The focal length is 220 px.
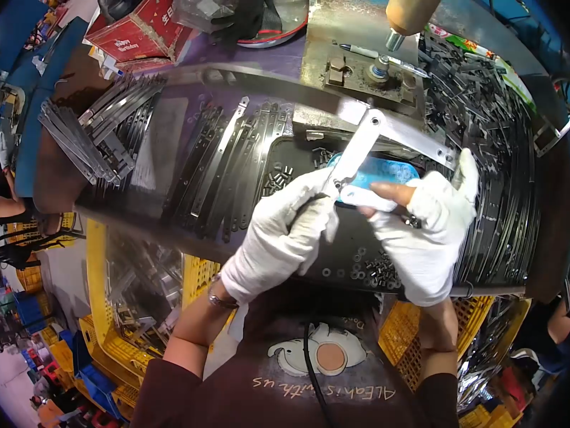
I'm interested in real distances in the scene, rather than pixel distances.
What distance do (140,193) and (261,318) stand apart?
35.3cm

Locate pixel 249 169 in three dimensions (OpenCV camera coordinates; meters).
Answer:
(-0.061, -0.078, 0.372)

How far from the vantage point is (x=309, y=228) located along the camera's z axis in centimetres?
16.8

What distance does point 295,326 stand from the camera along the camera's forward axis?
29.5 centimetres

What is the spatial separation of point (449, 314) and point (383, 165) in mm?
227

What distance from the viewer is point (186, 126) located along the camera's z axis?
385 millimetres

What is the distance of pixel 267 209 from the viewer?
169 millimetres

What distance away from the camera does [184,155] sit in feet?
1.263

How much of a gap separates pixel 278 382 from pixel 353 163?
22.8 centimetres

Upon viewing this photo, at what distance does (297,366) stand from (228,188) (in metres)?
0.299

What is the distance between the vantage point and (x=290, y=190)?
0.166 meters

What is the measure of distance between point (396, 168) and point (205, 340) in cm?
37.8

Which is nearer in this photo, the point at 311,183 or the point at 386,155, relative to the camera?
the point at 311,183

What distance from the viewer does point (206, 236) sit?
0.388 m

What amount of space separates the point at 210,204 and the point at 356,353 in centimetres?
33.8

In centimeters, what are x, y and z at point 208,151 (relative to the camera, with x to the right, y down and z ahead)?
(-14.0, -11.5, 37.6)

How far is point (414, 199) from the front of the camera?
5.13 inches

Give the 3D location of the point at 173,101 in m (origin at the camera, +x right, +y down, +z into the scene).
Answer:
(-0.239, -0.245, 0.385)

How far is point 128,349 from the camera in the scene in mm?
586
